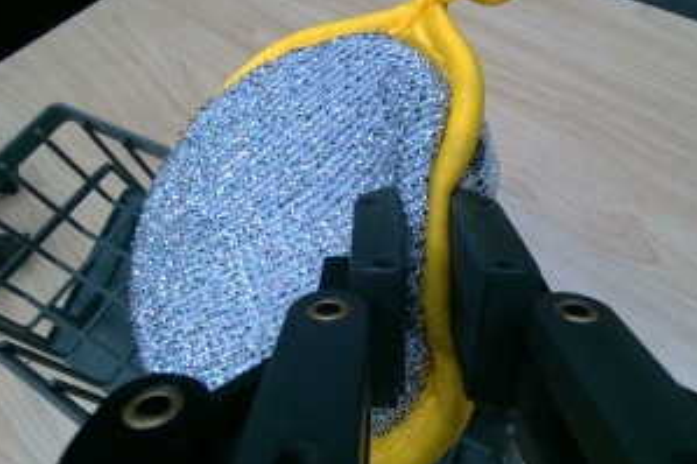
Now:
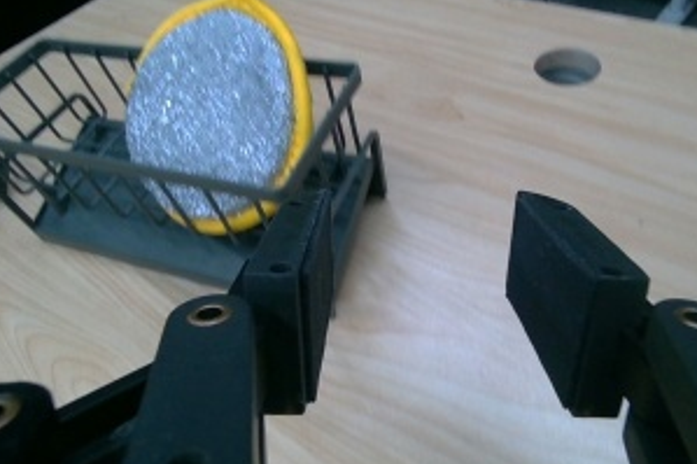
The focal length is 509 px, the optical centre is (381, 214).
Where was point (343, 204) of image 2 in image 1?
[484, 463]
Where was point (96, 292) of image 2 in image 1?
out of view
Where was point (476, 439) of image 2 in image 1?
out of view
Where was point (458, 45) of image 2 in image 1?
[649, 114]
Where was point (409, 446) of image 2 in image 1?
out of view
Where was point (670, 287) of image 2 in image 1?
out of view
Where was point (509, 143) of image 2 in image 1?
out of view
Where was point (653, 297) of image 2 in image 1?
out of view
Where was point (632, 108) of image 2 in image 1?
out of view
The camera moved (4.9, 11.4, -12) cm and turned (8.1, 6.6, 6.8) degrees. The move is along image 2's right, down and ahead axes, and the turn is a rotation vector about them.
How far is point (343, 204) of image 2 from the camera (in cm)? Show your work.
Same point in image 1: (484, 463)
Lens distortion: small
With the camera's turn undone = (484, 463) rotated by (-8.1, -6.6, -6.8) degrees = (465, 541)
Shift in y = 541 − 204 = 337 px
Pixels from centre = 541 − 214 = 327 px
Depth = (focal length × move down − pixels from centre × move ahead) / shift = (509 × 11.4 − 327 × (-12)) / 337 = (5802.6 − (-3924)) / 337 = 9726.6 / 337 = 28.9 cm
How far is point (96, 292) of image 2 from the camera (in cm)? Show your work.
Same point in image 1: out of view, so can't triangulate
Depth by eye ≈ 31.8 cm
